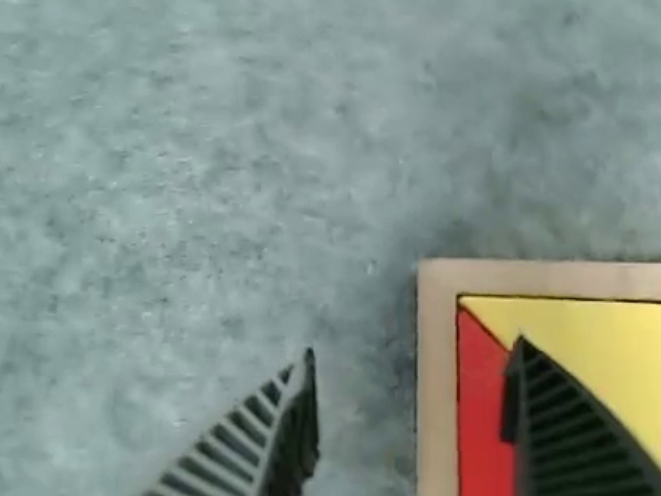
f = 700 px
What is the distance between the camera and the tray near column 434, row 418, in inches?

Close to 6.7 inches.

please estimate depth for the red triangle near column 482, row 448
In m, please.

Depth: 0.170 metres.

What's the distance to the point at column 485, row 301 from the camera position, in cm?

Roughly 18.0 centimetres from the viewpoint.

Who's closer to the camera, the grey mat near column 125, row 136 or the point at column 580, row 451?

The nearer one is the point at column 580, row 451.

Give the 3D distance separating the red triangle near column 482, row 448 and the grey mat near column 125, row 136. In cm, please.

Roughly 12.7 centimetres in a straight line.

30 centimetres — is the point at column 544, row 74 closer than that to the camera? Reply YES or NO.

YES.

